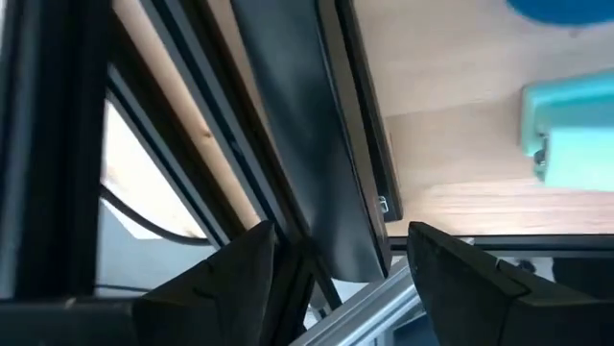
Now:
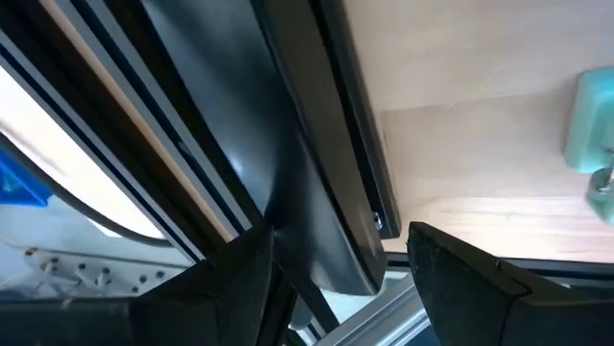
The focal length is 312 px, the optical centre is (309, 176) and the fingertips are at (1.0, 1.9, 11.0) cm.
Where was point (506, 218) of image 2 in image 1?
[484, 199]
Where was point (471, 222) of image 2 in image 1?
[458, 204]
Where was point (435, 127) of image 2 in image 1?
[427, 128]
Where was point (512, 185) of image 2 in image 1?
[486, 171]
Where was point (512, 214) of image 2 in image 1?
[489, 196]
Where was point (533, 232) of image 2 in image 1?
[507, 209]
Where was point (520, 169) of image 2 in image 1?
[490, 158]
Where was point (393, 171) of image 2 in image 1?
[397, 164]
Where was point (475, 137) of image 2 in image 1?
[456, 135]
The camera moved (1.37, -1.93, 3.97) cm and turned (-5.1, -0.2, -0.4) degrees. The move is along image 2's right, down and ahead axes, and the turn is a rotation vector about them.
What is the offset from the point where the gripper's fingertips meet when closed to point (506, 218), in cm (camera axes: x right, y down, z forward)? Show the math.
Match in image 1: (484, 199)
Lens distortion: small
Without the rotation = (484, 199) rotated by (5.1, 0.2, 0.4) degrees = (485, 172)
Parallax in y = 172 - 218 = -46 px
Pixels from centre = 172 - 176 = -4 px
Depth = (focal length × move down - pixels from centre × move ahead) / parallax = (312 × (-1.93) - (-4) × 3.97) / (-46) = (-602.16 - (-15.88)) / (-46) = -586.28 / (-46) = 12.7 cm
Right of the camera = (x - centre x) × depth / focal length = (506 - 309) × 12.7 / 312 = 8.0 cm
Down from the camera = (y - centre y) × depth / focal length = (218 - 176) × 12.7 / 312 = 1.7 cm
From the fingertips = (right, down, depth) - fingertips = (8.0, 1.7, 12.7) - (1.0, 1.9, 11.0) = (7.0, -0.2, 1.7) cm
Is that point where the fingertips would close? no
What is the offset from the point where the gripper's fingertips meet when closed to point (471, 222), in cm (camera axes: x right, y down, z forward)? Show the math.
Match in image 1: (458, 204)
Lens distortion: small
Without the rotation = (458, 204) rotated by (5.1, 0.2, 0.4) degrees = (459, 177)
Parallax in y = 177 - 222 = -45 px
Pixels from centre = 177 - 176 = 1 px
Depth = (focal length × move down - pixels from centre × move ahead) / parallax = (312 × (-1.93) - 1 × 3.97) / (-45) = (-602.16 - 3.97) / (-45) = -606.13 / (-45) = 13.5 cm
Right of the camera = (x - centre x) × depth / focal length = (471 - 309) × 13.5 / 312 = 7.0 cm
Down from the camera = (y - centre y) × depth / focal length = (222 - 176) × 13.5 / 312 = 2.0 cm
From the fingertips = (right, down, depth) - fingertips = (7.0, 2.0, 13.5) - (1.0, 1.9, 11.0) = (6.0, 0.1, 2.5) cm
Is that point where the fingertips would close? no
